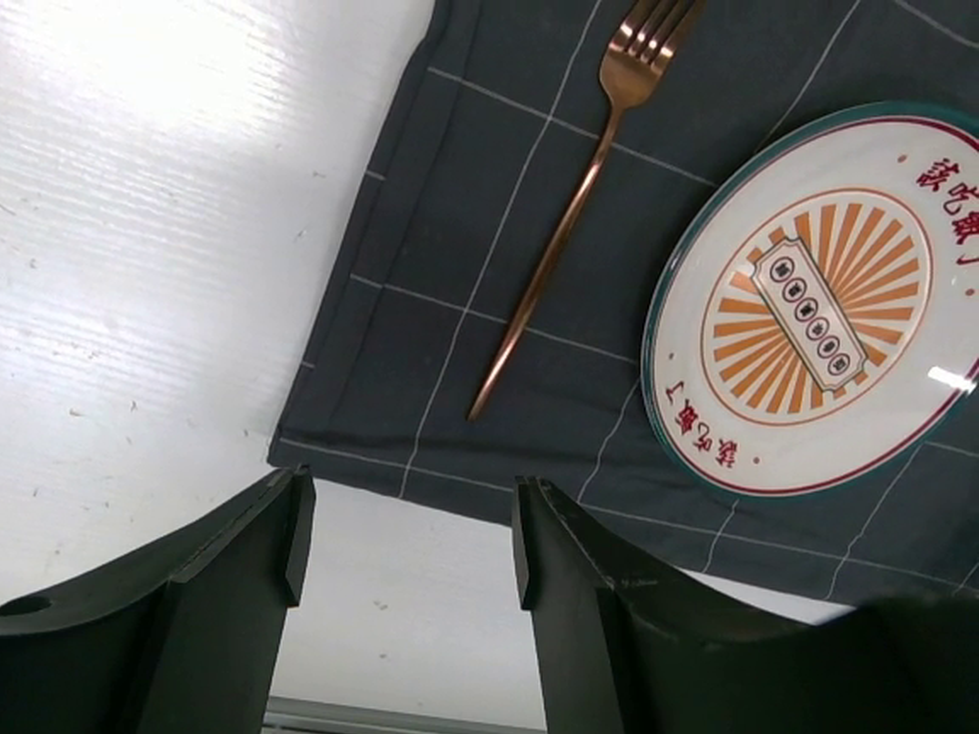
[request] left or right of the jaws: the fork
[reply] Right
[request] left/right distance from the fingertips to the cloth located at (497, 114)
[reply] 2.9 centimetres right
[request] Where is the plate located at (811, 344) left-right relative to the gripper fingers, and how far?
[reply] 19.9 centimetres right
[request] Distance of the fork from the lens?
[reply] 26.2 centimetres
